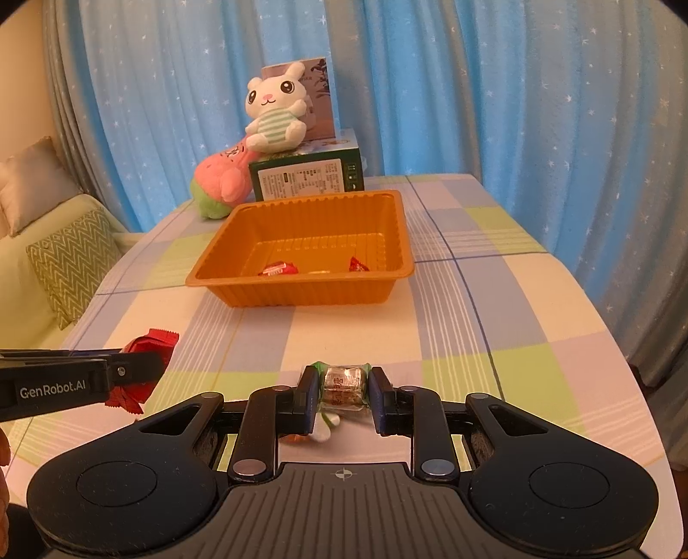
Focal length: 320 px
Query: The orange tray at (223, 279) and the small green-ended wrapped candy at (344, 383): which is further from the camera?
Result: The orange tray.
Query: The spot at (91, 204) is it farther from camera than the sofa cushion at (71, 258)? True or false?
Result: True.
Query: Range to the spot at (242, 233)? Give it in inches.
Result: Roughly 19.6 inches.
Query: What's the depth to the spot at (446, 465)? Give it in inches.
Result: Roughly 2.3 inches.
Query: Guess how far the spot at (217, 226) is from the lens. Give it in inches.
Result: Roughly 25.0 inches.
Query: What is the Euclidean distance between the spot at (242, 233) and the small green-ended wrapped candy at (344, 383)? Give it in inches.
Result: Roughly 16.9 inches.
